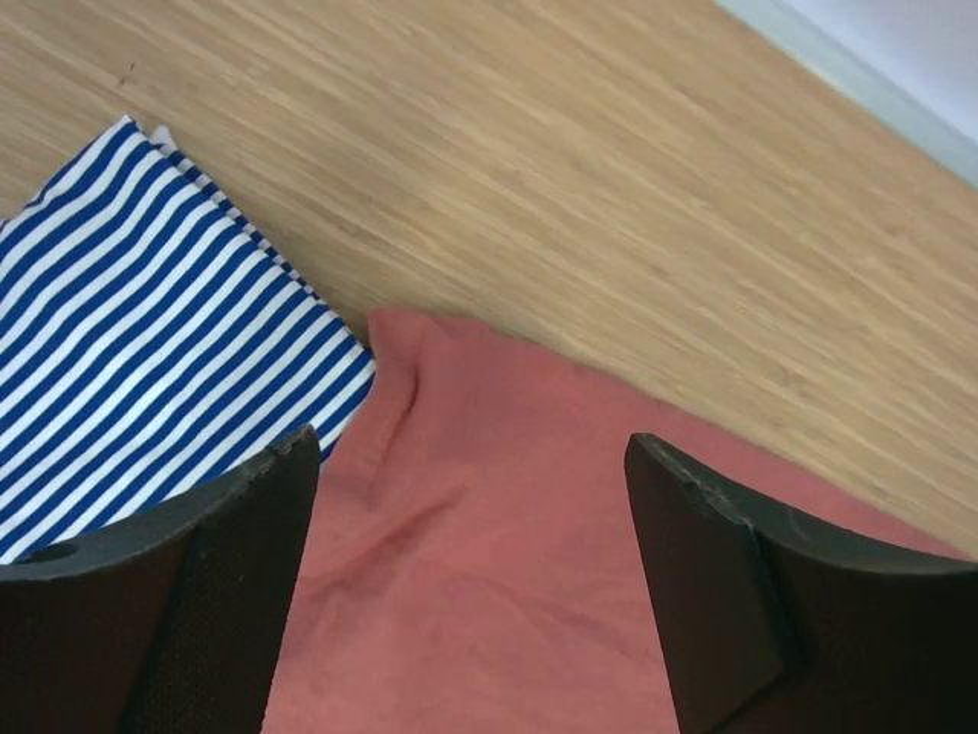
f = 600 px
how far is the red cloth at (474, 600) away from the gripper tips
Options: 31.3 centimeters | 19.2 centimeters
19.2 centimeters
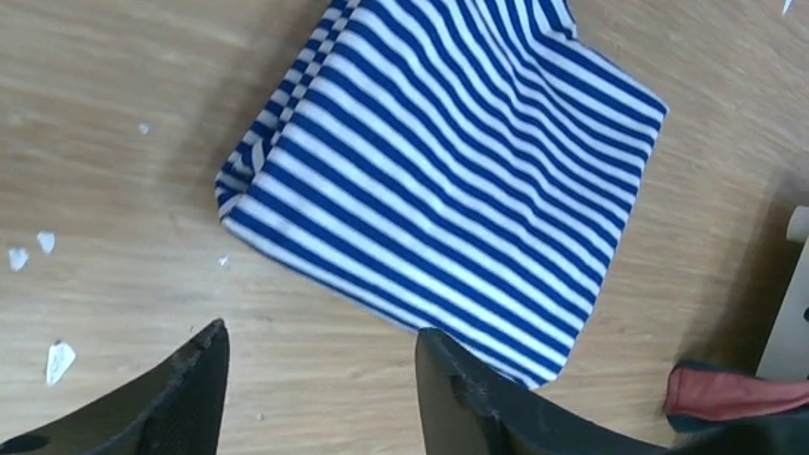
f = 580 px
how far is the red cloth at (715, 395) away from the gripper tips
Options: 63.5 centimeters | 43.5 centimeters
43.5 centimeters
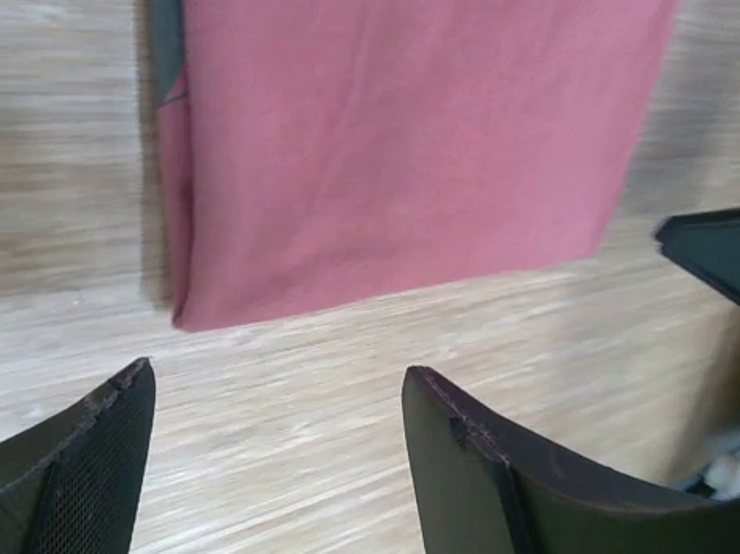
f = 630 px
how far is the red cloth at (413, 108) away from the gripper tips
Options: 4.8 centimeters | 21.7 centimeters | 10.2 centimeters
10.2 centimeters
